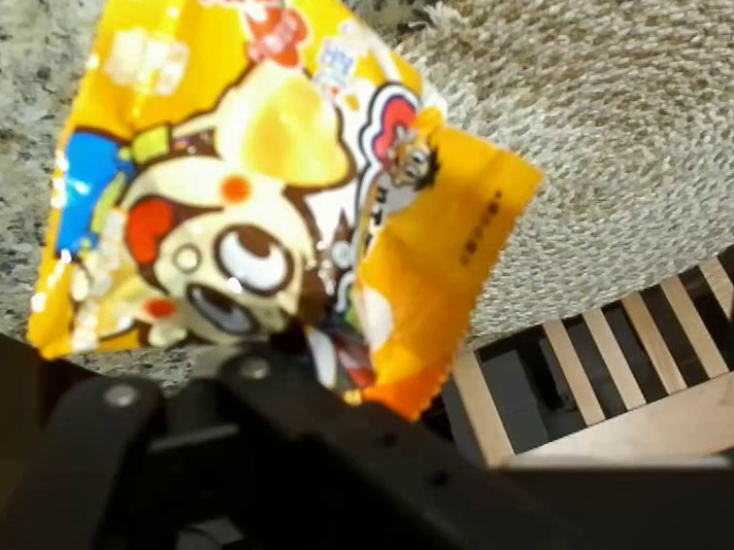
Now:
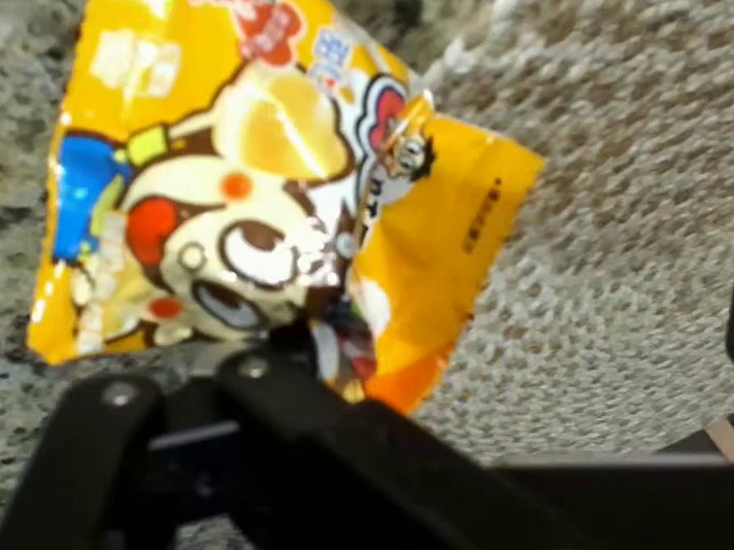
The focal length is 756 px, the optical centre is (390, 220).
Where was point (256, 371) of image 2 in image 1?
on the gripper
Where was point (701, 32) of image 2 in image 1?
[645, 13]
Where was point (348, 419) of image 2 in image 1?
on the gripper
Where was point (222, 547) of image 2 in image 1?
hidden
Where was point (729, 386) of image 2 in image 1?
[587, 287]
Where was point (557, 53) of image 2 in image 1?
[562, 0]
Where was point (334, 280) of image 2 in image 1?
moved
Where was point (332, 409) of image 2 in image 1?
on the gripper
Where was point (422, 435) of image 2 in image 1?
on the gripper
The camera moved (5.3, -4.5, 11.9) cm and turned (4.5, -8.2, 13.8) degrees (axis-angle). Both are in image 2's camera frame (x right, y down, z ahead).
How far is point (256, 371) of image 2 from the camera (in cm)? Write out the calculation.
Match in image 1: it moves with the camera, so can't triangulate
Depth by eye ≈ 11.4 cm
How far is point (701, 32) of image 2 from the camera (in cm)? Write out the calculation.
Match in image 1: (645, 13)
Lens distortion: small
Corrected for the turn = (645, 13) rotated by (-4.5, 8.2, -13.8) degrees = (711, -4)
Shift in y = -4 − 32 = -36 px
Pixels from centre = -4 − 220 = -224 px
Depth = (focal length × move down − pixels from centre × move ahead) / shift = (756 × (-4.5) − (-224) × 11.9) / (-36) = (-3402 − (-2665.6)) / (-36) = -736.4 / (-36) = 20.5 cm
